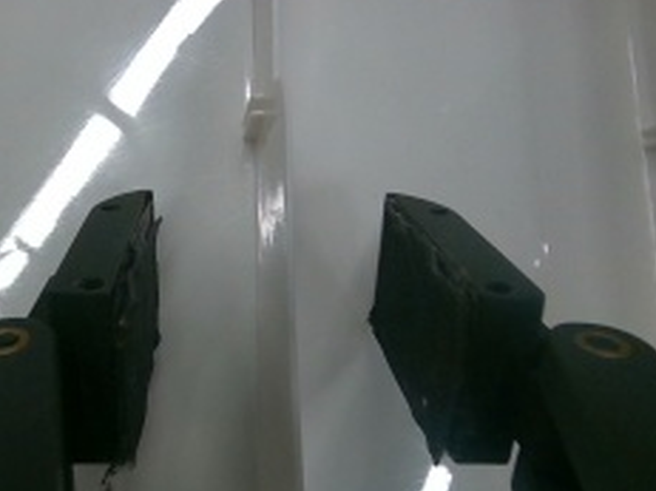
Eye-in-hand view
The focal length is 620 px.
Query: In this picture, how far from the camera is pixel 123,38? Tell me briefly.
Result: The depth is 4.6 inches.
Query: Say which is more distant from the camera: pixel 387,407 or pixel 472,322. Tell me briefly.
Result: Pixel 387,407 is further.
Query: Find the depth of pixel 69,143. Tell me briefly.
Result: The depth is 4.3 inches.
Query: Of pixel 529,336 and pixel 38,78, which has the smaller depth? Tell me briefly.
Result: Pixel 529,336 sits closer.
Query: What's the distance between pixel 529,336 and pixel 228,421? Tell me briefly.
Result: I'd say 2.2 inches.
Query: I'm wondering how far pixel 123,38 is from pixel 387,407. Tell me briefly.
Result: My estimate is 3.4 inches.
